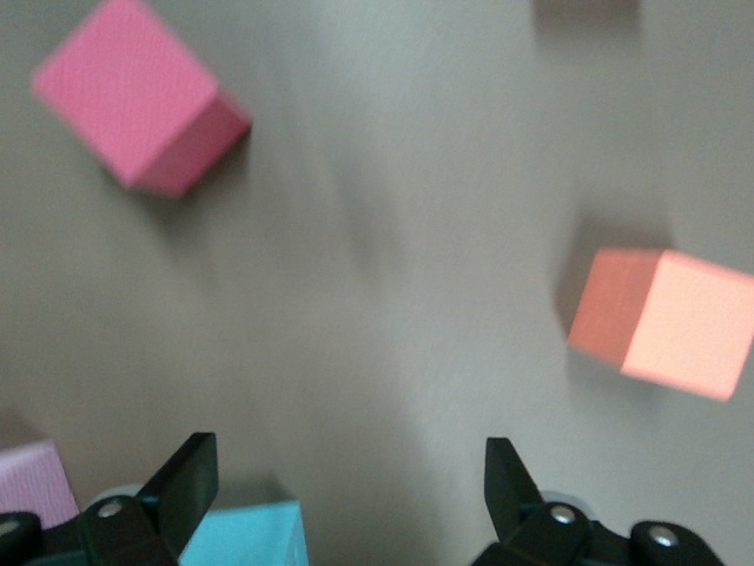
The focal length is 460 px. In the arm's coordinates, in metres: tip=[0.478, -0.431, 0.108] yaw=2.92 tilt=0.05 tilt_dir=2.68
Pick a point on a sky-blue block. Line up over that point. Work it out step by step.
Sky-blue block: pixel (224, 547)
Where the gripper would land: (355, 371)
Offset right in the picture ≈ -0.071 m
Offset up in the picture ≈ -0.080 m
Picture right, in the arm's axes = (cos(yaw), sin(yaw)) = (cos(2.92), sin(2.92)) = (-0.976, 0.220)
Picture up, in the arm's axes = (-sin(yaw), cos(yaw)) = (-0.220, -0.976)
Move = offset right × picture right + offset up × picture up = -0.071 × (-0.976, 0.220) + (-0.080) × (-0.220, -0.976) = (0.087, 0.062) m
New position = tip + move = (0.478, -0.431) + (0.087, 0.062) = (0.565, -0.369) m
Distance to move = √(0.087² + 0.062²) = 0.107 m
Lined up already (within 0.02 m)? 0.107 ≥ 0.02, so no
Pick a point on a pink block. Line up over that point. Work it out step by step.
Pink block: pixel (121, 81)
Where the gripper would land: (355, 371)
Offset right in the picture ≈ -0.099 m
Offset up in the picture ≈ 0.151 m
Picture right, in the arm's axes = (cos(yaw), sin(yaw)) = (cos(2.92), sin(2.92)) = (-0.976, 0.220)
Picture up, in the arm's axes = (-sin(yaw), cos(yaw)) = (-0.220, -0.976)
Move = offset right × picture right + offset up × picture up = -0.099 × (-0.976, 0.220) + 0.151 × (-0.220, -0.976) = (0.063, -0.169) m
New position = tip + move = (0.478, -0.431) + (0.063, -0.169) = (0.541, -0.600) m
Distance to move = √(0.063² + (-0.169)²) = 0.180 m
Lined up already (within 0.02 m)? 0.180 ≥ 0.02, so no
